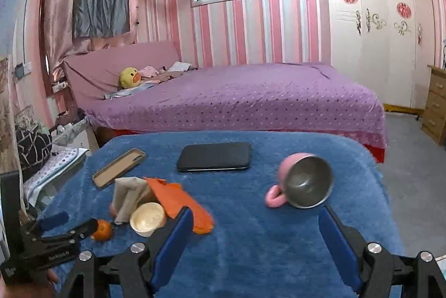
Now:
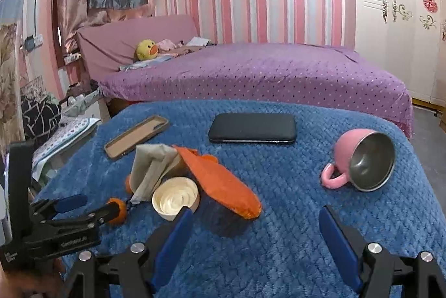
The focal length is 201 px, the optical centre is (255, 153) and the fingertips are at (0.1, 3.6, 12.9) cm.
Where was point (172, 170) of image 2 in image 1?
[144, 197]
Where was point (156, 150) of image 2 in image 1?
[130, 182]
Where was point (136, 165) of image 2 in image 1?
[116, 194]
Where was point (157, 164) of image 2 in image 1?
[132, 193]
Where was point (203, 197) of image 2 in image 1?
[168, 217]
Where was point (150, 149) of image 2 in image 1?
[125, 181]
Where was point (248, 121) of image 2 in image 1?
[209, 151]
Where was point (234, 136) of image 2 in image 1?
[197, 166]
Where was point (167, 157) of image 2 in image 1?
[139, 187]
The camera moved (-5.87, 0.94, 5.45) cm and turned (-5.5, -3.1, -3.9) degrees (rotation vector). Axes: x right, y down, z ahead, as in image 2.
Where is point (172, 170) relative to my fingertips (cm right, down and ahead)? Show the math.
Match in image 1: (144, 197)
Lens distortion: too large to triangulate
Depth ≈ 24.0 cm
Right of the camera ≈ -10.6 cm
Down from the camera ≈ 2.2 cm
Offset = (right, down, depth) − fingertips = (-10.6, 2.2, 24.0) − (0.1, 3.6, 12.9) = (-10.7, -1.4, 11.1) cm
Would closing now pinch that exact spot? no
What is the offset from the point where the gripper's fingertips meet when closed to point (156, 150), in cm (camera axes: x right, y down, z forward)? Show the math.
Match in image 1: (130, 182)
Lens distortion: too large to triangulate
Depth ≈ 21.7 cm
Right of the camera ≈ -11.6 cm
Down from the camera ≈ -0.3 cm
Offset = (right, down, depth) − fingertips = (-11.6, -0.3, 21.7) − (0.1, 3.6, 12.9) = (-11.7, -3.9, 8.8) cm
Would closing now pinch that exact spot? no
